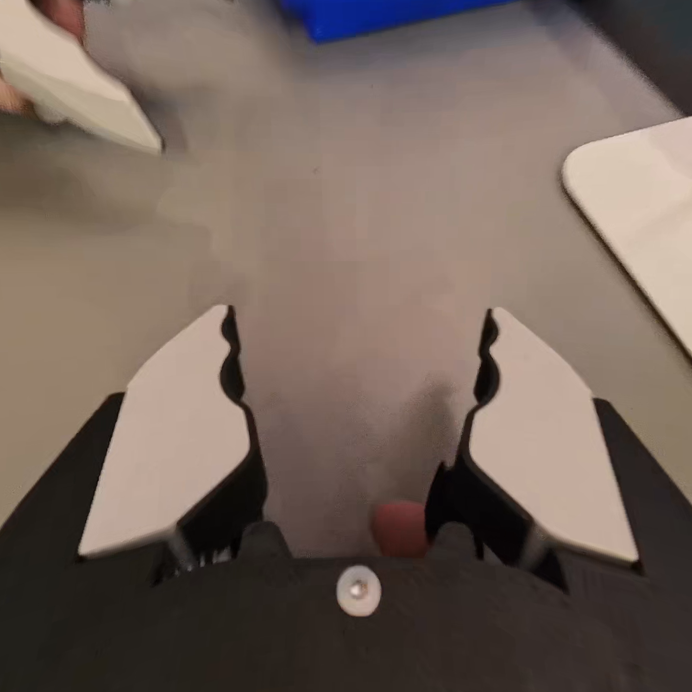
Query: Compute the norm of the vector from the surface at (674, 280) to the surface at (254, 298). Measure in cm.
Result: roughly 20.7 cm
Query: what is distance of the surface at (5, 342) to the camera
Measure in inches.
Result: roughly 6.8 in
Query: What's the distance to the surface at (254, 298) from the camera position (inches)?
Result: roughly 7.1 in
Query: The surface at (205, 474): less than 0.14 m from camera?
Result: yes
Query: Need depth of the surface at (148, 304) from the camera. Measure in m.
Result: roughly 0.180 m
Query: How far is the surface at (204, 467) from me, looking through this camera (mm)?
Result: roughly 72 mm
